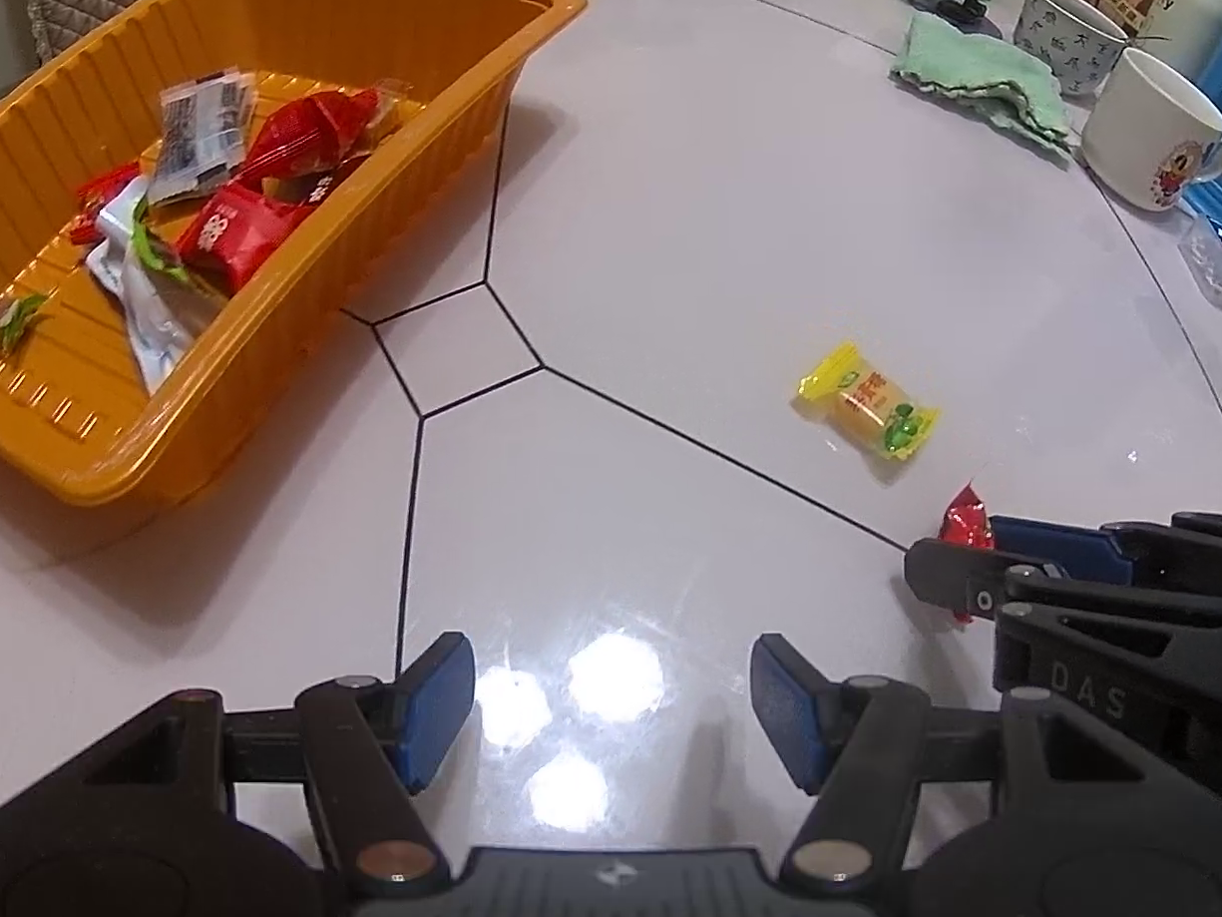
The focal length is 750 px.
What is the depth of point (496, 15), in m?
0.278
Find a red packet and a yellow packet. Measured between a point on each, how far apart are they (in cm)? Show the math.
Red packet: at (964, 526), depth ≈ 20.9 cm
Yellow packet: at (875, 414), depth ≈ 23.7 cm
Offset in the image plane ≈ 4.1 cm
Depth offset = 23.7 - 20.9 = 2.8 cm
Straight-line distance = √(offset in the image plane² + depth offset²) = √(4.1² + 2.8²) = 5.0 cm
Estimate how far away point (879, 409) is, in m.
0.237
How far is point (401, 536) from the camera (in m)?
0.210
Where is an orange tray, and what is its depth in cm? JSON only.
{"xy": [310, 22], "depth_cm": 29.9}
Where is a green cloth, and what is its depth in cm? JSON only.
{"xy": [981, 71], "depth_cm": 38.0}
